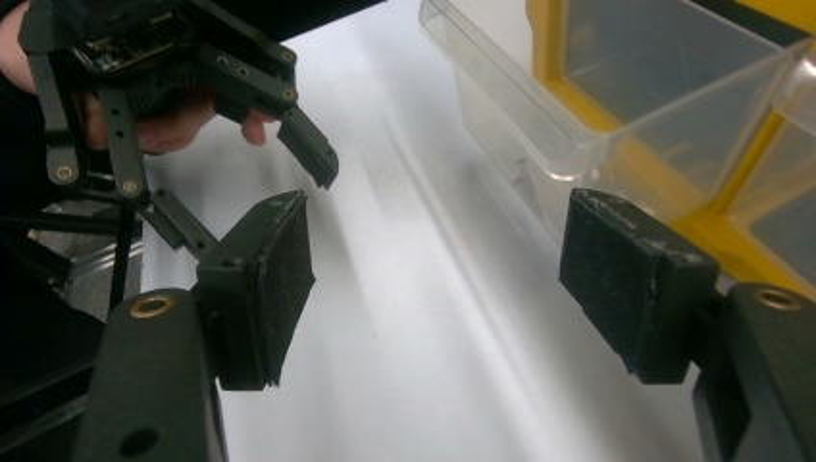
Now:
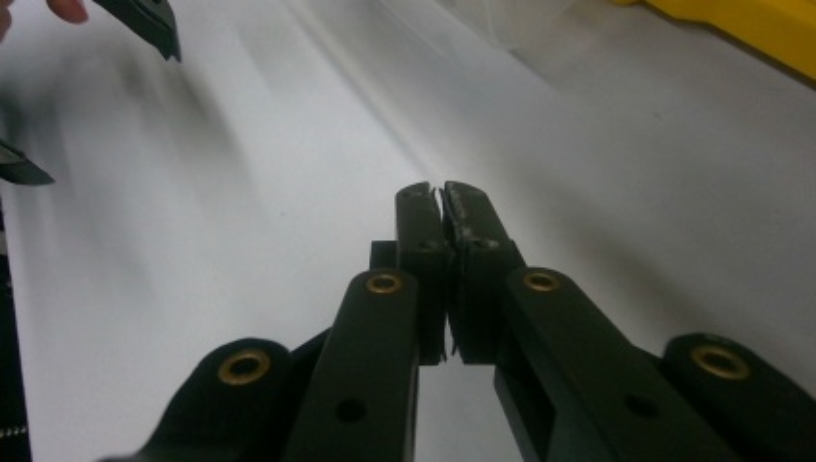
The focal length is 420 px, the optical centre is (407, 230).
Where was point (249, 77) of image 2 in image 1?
[364, 209]
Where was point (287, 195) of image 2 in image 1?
[382, 318]
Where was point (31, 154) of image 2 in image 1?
[175, 221]
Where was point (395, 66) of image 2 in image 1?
[483, 234]
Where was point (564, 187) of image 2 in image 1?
[603, 374]
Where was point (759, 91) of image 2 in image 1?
hidden
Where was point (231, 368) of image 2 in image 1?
on the gripper
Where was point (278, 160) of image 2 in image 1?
[378, 286]
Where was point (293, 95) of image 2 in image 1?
[398, 234]
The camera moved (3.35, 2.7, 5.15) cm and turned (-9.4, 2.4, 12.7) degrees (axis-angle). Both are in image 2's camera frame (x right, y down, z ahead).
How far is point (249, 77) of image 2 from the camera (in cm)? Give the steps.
Match in image 1: (364, 209)
Lens distortion: small
With the camera's turn undone = (364, 209) rotated by (9.4, -2.4, -12.7) degrees = (334, 151)
Disparity in x = 334 − 249 = 85 px
Pixels from centre = 334 − 407 = -73 px
Depth = (focal length × move right − pixels from centre × move ahead) ÷ disparity = (420 × 3.35 − (-73) × 5.15) ÷ 85 = (1407 − (-375.95)) ÷ 85 = 1782.95 ÷ 85 = 21.0 cm
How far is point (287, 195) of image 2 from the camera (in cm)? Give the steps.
Match in image 1: (382, 318)
Lens distortion: small
With the camera's turn undone = (382, 318) rotated by (9.4, -2.4, -12.7) degrees = (377, 254)
Disparity in x = 377 − 287 = 90 px
Pixels from centre = 377 − 407 = -30 px
Depth = (focal length × move right − pixels from centre × move ahead) ÷ disparity = (420 × 3.35 − (-30) × 5.15) ÷ 90 = (1407 − (-154.5)) ÷ 90 = 1561.5 ÷ 90 = 17.4 cm
